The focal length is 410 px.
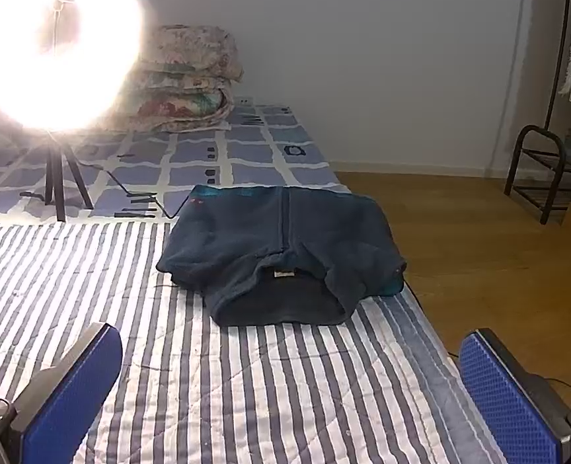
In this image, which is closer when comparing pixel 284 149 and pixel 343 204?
pixel 343 204

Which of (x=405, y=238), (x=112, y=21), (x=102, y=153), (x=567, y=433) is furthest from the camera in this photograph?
(x=405, y=238)

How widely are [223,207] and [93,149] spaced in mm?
671

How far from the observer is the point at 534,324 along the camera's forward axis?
1.025 meters

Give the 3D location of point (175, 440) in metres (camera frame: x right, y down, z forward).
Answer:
(-0.100, 0.193, 0.330)

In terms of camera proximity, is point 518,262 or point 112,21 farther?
point 518,262

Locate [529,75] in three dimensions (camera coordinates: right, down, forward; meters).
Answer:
(1.333, -0.824, 1.797)

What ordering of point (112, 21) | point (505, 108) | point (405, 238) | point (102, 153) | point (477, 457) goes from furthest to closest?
point (505, 108) → point (405, 238) → point (102, 153) → point (112, 21) → point (477, 457)

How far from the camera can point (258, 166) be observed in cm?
102.5

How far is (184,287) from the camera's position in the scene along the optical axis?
53.3 centimetres

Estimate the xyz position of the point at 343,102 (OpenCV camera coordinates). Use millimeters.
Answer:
(272, -595, 1803)

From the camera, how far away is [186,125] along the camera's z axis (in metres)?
1.263

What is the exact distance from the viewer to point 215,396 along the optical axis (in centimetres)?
38.0

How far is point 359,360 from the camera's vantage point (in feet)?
1.424

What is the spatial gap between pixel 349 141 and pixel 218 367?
1644 mm

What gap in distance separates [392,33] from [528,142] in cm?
89.7

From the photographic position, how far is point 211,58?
114.0 cm

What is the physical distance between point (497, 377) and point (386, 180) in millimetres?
1909

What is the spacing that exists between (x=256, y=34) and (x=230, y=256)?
4.539 feet

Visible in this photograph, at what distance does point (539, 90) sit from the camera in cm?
184.7

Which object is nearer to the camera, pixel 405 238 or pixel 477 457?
pixel 477 457

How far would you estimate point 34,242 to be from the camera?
61.4cm

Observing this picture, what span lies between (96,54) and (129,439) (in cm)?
59.9
